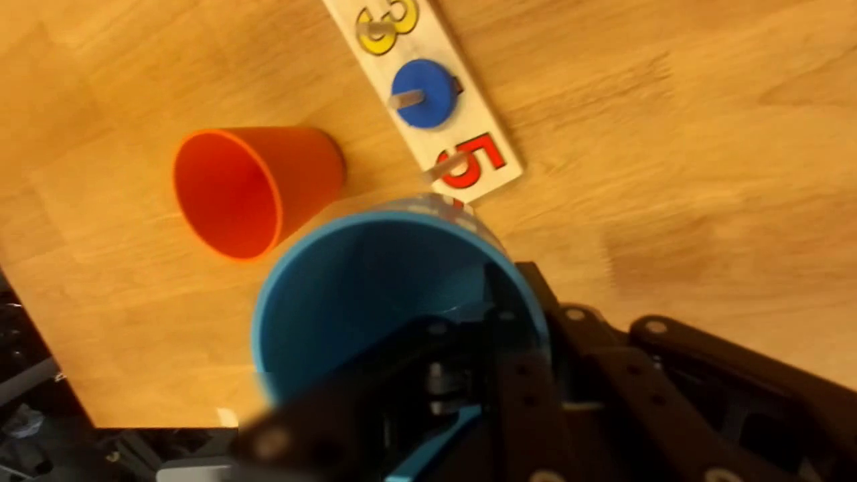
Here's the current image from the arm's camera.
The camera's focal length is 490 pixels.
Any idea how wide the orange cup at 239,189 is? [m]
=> around 0.095m
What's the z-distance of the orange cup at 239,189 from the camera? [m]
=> around 0.319m
